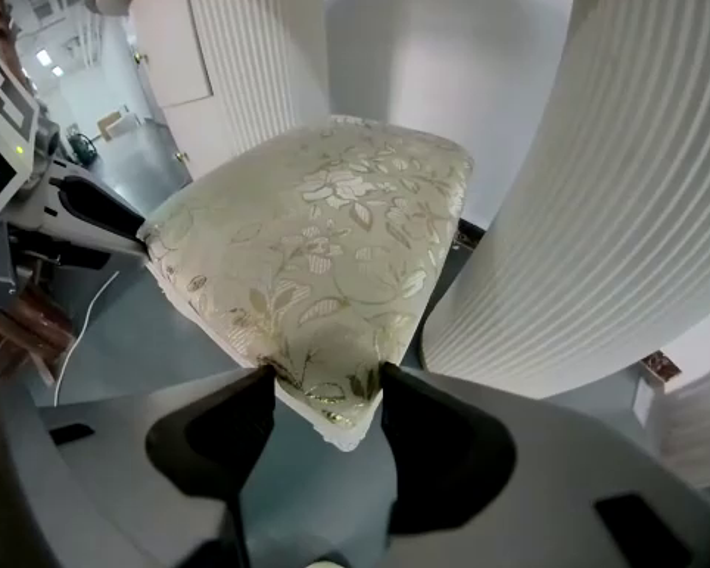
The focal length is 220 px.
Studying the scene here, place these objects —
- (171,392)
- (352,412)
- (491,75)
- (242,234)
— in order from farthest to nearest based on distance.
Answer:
(491,75) > (242,234) > (352,412) > (171,392)

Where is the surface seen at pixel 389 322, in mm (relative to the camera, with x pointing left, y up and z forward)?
(-18, -20, 113)

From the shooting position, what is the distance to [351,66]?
0.40 m

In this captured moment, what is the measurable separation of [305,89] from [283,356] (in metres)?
0.46

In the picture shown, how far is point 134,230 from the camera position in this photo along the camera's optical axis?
0.15 metres

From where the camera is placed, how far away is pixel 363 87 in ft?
1.45

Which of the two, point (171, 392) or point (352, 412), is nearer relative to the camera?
point (171, 392)

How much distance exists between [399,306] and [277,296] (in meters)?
0.06

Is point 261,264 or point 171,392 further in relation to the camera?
point 261,264

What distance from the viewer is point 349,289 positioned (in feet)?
0.38

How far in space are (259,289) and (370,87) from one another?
615mm

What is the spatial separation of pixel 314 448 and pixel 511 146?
2.470 ft

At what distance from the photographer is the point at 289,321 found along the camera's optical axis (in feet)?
0.35

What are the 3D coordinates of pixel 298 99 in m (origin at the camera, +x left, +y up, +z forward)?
(0.100, 0.343, 0.321)

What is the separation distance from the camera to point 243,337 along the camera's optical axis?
0.347 ft

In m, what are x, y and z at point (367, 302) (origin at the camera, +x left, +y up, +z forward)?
(-0.006, -0.010, 0.115)

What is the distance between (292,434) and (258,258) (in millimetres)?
345

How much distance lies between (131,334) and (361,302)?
1.710ft

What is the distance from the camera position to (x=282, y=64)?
25.3 centimetres

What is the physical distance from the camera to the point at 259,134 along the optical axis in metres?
0.33

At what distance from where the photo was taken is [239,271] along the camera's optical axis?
115 millimetres

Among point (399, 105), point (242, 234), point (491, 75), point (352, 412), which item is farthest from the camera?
point (399, 105)

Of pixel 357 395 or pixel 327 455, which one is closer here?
pixel 357 395
